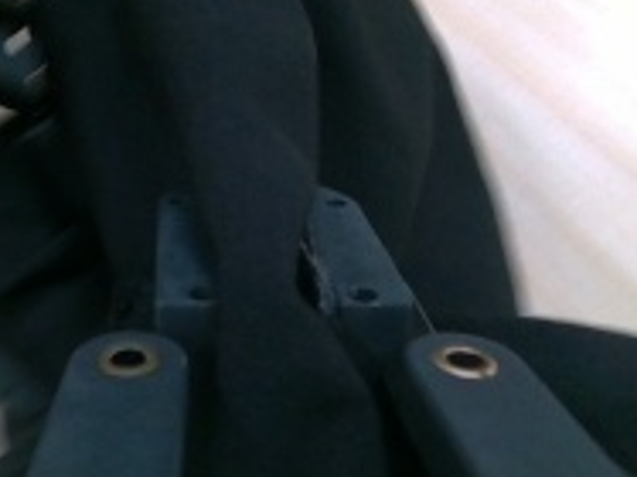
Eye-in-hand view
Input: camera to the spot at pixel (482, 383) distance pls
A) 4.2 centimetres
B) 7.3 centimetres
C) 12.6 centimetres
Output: B)
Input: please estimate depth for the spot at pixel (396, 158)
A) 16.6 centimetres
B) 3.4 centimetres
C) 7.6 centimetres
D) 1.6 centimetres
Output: A)
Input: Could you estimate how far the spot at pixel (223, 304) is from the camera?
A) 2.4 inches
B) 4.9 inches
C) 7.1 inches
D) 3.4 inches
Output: D)
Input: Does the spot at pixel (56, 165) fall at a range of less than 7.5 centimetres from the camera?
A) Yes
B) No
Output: B)
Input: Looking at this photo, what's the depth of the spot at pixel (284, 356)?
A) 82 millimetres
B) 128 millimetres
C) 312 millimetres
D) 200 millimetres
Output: A)
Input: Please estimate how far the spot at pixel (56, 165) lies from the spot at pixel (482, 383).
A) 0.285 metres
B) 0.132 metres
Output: B)
